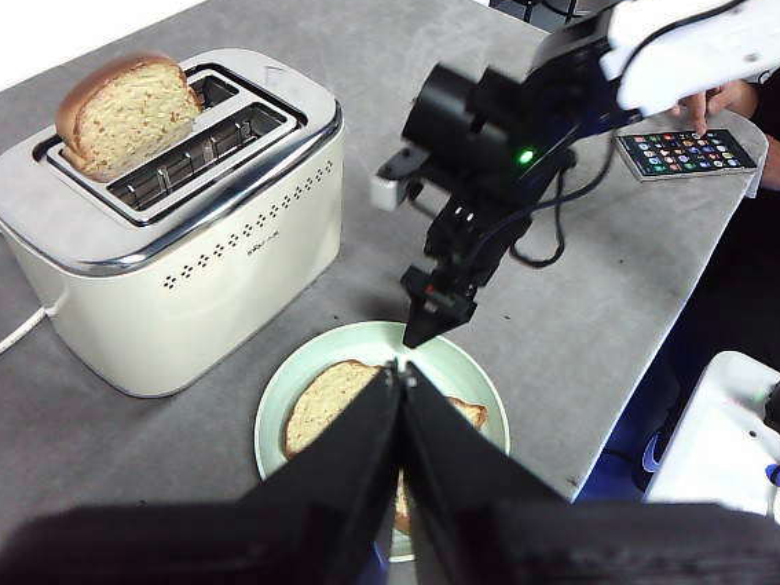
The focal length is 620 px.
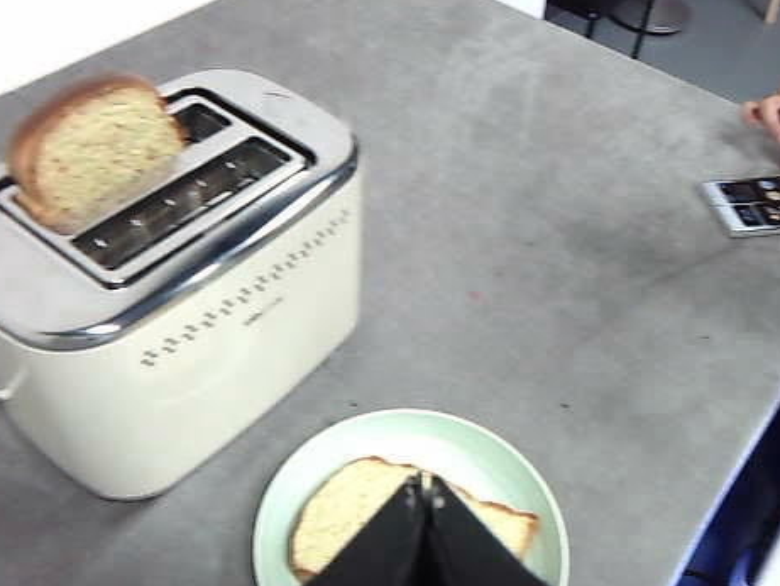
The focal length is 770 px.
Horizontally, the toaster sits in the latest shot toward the left.
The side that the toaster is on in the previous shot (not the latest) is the left.
